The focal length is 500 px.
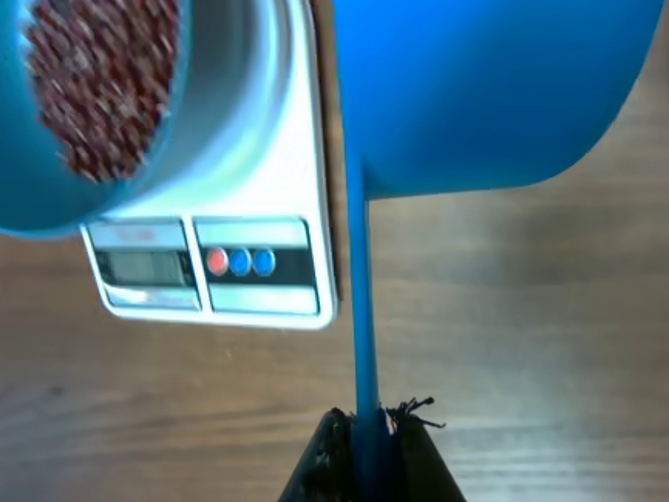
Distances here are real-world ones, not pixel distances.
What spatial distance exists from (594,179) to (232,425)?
0.254 m

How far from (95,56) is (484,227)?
0.200m

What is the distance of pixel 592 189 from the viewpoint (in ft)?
0.712

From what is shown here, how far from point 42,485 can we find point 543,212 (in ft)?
1.366

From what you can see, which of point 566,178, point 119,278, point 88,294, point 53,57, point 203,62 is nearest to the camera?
point 203,62

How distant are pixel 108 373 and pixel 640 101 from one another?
352 millimetres

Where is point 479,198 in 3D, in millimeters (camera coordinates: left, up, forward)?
(-71, 25, 238)

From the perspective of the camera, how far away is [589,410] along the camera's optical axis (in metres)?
0.236

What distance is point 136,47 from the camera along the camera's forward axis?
23.4cm

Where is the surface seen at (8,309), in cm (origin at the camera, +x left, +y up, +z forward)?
(22.9, -4.2, 37.7)

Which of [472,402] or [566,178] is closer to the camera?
[566,178]

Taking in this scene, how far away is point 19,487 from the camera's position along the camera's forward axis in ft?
1.362

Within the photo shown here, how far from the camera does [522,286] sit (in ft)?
0.779

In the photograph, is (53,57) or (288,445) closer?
(53,57)

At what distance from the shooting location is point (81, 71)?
249mm

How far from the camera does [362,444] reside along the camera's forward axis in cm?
7.9

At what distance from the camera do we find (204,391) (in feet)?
1.067

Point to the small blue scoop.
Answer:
[498,87]
